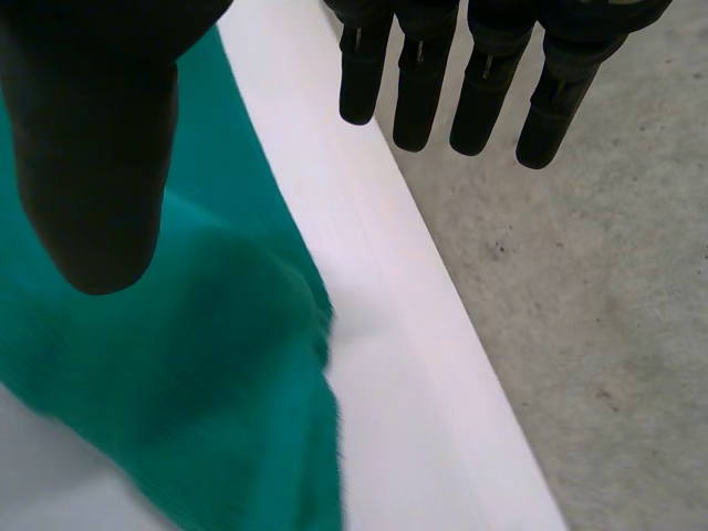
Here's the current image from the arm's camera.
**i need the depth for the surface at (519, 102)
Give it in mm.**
517

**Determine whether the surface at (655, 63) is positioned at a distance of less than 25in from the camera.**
yes

